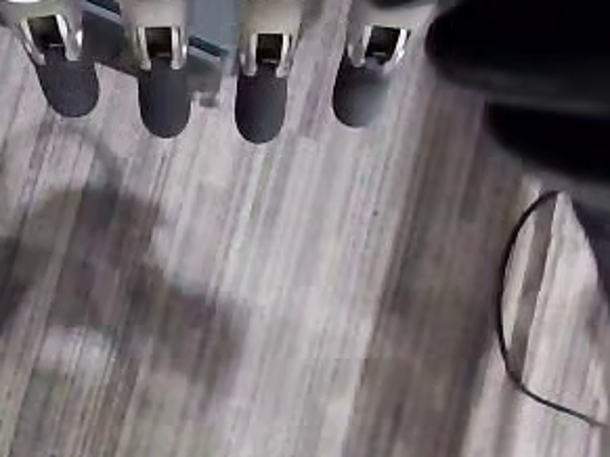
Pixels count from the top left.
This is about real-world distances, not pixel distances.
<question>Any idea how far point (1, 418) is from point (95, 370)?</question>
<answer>9.6 centimetres</answer>
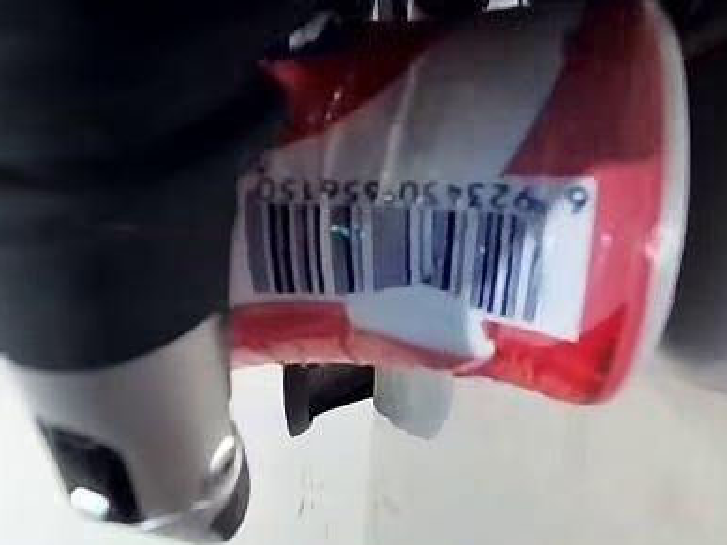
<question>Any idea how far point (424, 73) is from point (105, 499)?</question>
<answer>7.6 centimetres</answer>
